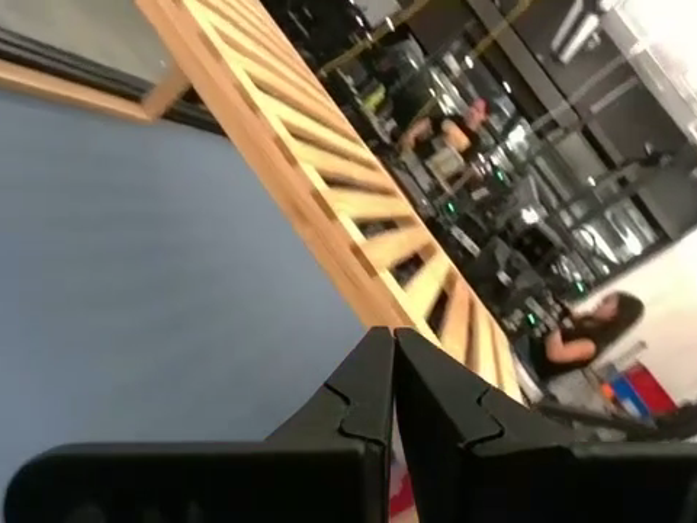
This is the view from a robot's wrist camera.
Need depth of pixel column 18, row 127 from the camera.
That's 35.2 centimetres.
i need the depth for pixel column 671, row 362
Around 425.0 centimetres.
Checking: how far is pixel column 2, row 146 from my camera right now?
Looks like 32.8 centimetres.
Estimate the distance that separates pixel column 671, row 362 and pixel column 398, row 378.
Close to 517.8 centimetres.
